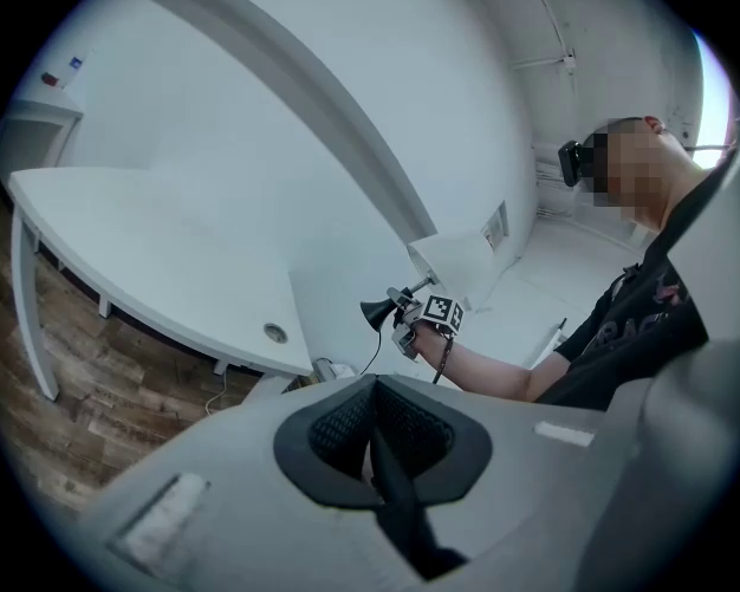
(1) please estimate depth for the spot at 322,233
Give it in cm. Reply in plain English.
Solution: The distance from the camera to the spot at 322,233 is 81 cm.
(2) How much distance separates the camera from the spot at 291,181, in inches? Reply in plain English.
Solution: Looking through the camera, the spot at 291,181 is about 25 in away.
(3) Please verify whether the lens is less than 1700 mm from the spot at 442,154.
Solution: yes
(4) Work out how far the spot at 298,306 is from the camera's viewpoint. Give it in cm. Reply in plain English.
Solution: The estimated depth of the spot at 298,306 from the camera is 94 cm.
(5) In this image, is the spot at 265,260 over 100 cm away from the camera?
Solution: no
